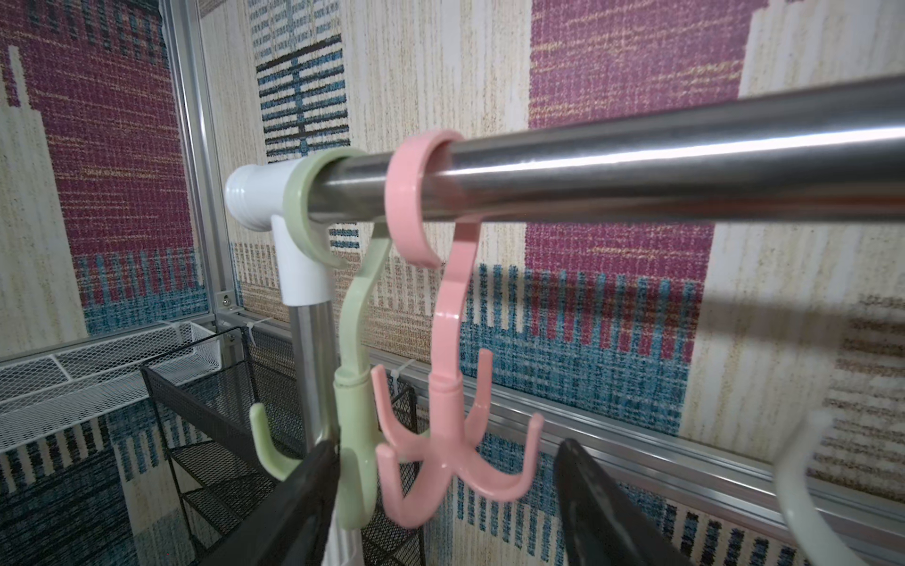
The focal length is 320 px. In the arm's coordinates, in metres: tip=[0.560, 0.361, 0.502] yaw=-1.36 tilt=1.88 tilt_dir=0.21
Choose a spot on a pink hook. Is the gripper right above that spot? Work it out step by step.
Pink hook: at (451, 392)
Going straight down, the gripper lands at: (449, 461)
Gap right in the picture ≈ 0.000 m
Gap up in the picture ≈ 0.011 m
Picture right, in the arm's axes = (cos(yaw), sin(yaw)) = (cos(-1.36), sin(-1.36)) = (0.209, -0.978)
Picture up, in the arm's axes = (-sin(yaw), cos(yaw)) = (0.978, 0.209)
Move = gap right * picture right + gap up * picture up = 0.000 * (0.209, -0.978) + 0.011 * (0.978, 0.209) = (0.011, 0.002) m
Goal = tip + move = (0.560, 0.361) + (0.011, 0.002) = (0.571, 0.363) m
Distance to move = sqrt(0.011^2 + 0.002^2) = 0.011 m
Lined up (within 0.02 m)? 0.011 < 0.02, so yes
